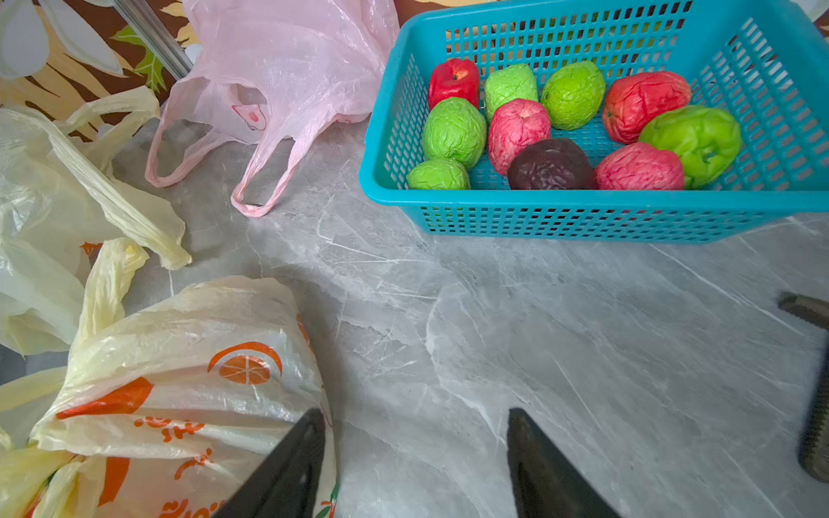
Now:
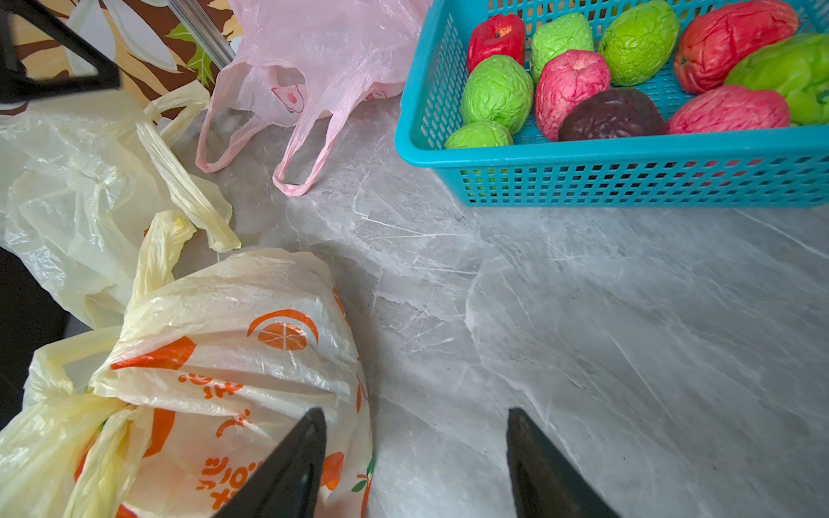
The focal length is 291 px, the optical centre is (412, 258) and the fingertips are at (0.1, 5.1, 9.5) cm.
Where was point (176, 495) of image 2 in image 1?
out of view
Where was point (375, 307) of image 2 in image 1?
[339, 331]
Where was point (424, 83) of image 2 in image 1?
[387, 121]
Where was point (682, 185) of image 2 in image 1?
[606, 225]
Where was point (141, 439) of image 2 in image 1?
[93, 491]
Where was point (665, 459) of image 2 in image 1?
[594, 463]
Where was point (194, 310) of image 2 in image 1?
[151, 349]
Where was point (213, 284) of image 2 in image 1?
[171, 320]
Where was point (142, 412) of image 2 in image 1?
[94, 462]
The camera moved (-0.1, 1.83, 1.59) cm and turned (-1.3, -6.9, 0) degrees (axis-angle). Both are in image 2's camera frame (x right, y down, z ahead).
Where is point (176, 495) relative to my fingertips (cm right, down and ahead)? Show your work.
Same point in image 1: out of view, so can't triangulate
Depth by eye ≈ 15.3 cm
Right of the camera ≈ -12.4 cm
Down from the camera ≈ 11.7 cm
From the fingertips = (right, down, depth) − fingertips = (-12.4, 11.7, 15.3) − (0.1, 5.1, 9.5) = (-12.5, 6.6, 5.8) cm
Between the fingers? no
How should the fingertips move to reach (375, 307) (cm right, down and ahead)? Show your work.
Same point in image 1: (339, 331)
Lens distortion: small
Without the rotation = (339, 331) rotated by (1.3, 6.9, 0) degrees = (376, 322)
Shift in y = 322 − 307 = 15 px
Pixels from centre = 322 − 258 = 64 px
Depth = (focal length × move down − pixels from centre × move ahead) ÷ shift = (291 × 1.83 − 64 × 1.59) ÷ 15 = (532.53 − 101.76) ÷ 15 = 430.77 ÷ 15 = 28.7 cm
Right of the camera ≈ -3.6 cm
Down from the camera ≈ 4.5 cm
From the fingertips = (right, down, depth) − fingertips = (-3.6, 4.5, 28.7) − (0.1, 5.1, 9.5) = (-3.7, -0.6, 19.2) cm
Between the fingers? no
